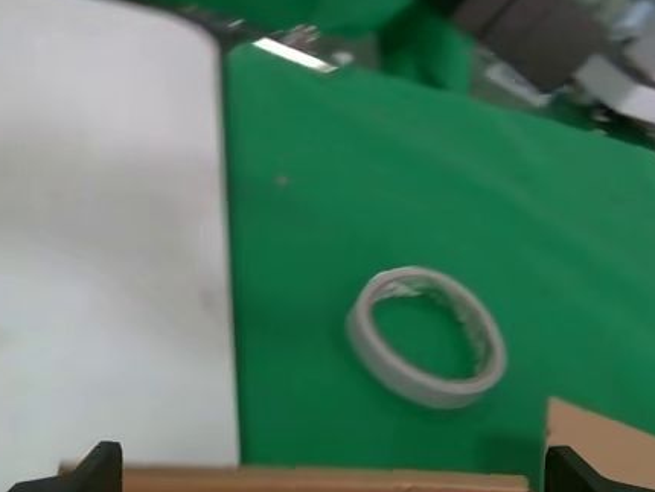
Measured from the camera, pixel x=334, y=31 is 1.23 m away.
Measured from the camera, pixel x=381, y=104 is 0.56 m away.
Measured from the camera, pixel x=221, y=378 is 0.29 m away.
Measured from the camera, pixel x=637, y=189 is 0.63 m away.
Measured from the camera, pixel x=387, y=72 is 1.36 m away.
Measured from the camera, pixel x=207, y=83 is 0.47 m away.
